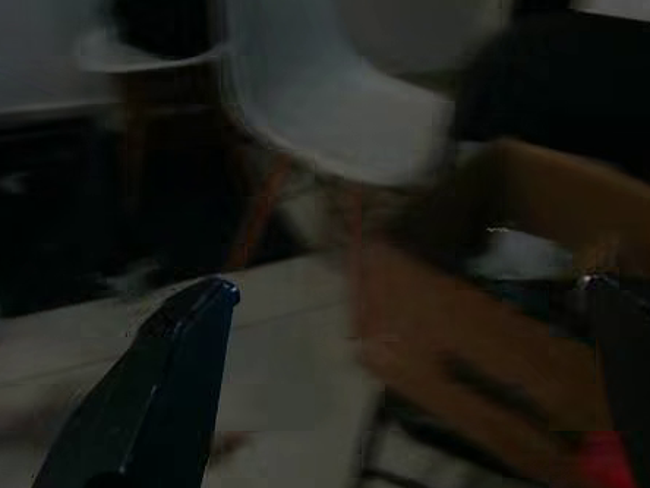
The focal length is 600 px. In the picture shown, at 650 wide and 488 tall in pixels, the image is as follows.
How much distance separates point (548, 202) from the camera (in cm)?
75.9

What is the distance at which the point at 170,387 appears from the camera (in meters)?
0.079

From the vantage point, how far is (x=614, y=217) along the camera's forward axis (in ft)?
2.335

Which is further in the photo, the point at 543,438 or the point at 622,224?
the point at 622,224

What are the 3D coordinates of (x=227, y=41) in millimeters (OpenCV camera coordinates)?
(-172, -362, 1066)

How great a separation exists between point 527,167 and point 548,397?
34.9cm

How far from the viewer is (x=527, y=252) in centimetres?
72.5

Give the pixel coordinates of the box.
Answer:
[538,295]

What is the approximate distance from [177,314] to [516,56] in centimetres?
77.9

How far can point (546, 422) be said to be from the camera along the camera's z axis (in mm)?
526

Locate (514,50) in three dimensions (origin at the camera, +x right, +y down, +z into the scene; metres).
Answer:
(0.254, -0.259, 0.770)

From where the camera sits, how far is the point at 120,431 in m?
0.072

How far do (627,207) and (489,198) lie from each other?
17.2 cm

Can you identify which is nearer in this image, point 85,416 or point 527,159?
point 85,416

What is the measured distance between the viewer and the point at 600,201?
2.352 feet

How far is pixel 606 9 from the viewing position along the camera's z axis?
0.795 m
